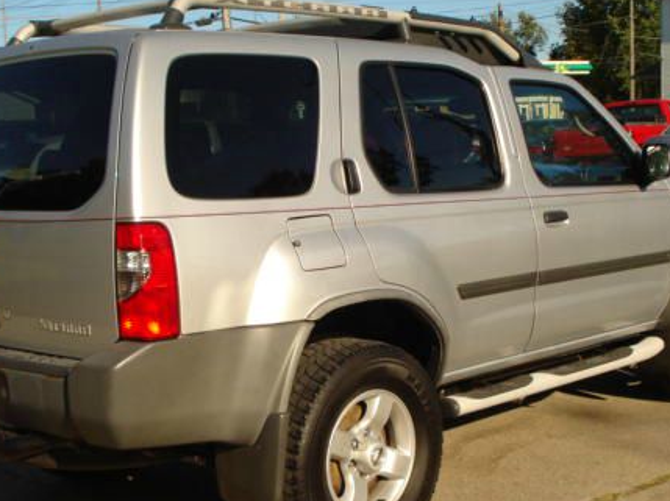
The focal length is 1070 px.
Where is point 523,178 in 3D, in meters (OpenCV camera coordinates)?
(0.86, -0.33, 4.91)

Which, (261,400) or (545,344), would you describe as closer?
(261,400)

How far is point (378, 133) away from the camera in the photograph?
14.3ft

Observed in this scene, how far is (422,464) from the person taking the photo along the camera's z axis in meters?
4.28

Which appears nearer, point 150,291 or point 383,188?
point 150,291

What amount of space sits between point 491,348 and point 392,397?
2.53 feet

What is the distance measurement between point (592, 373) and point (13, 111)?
297 centimetres

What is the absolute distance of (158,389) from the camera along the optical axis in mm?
3503

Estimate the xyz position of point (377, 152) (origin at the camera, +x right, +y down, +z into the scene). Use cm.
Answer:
(17, -39, 431)

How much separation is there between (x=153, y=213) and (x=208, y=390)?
0.62 m

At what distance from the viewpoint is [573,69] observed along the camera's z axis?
1397 inches

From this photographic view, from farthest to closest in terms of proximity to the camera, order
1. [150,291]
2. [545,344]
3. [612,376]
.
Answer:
1. [612,376]
2. [545,344]
3. [150,291]

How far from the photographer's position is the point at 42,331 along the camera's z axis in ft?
12.4

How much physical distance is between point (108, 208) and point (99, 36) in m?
0.69

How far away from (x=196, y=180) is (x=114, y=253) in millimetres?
379

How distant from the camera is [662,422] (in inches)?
232

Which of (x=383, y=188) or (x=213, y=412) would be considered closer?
(x=213, y=412)

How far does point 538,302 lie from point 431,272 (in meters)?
0.81

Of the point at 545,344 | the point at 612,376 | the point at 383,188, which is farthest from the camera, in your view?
the point at 612,376

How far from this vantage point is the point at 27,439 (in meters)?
3.80

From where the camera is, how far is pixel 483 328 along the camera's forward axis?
4.65 m

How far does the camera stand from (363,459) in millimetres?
4097

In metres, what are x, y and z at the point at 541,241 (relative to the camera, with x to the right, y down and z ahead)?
(0.94, -0.04, 4.88)
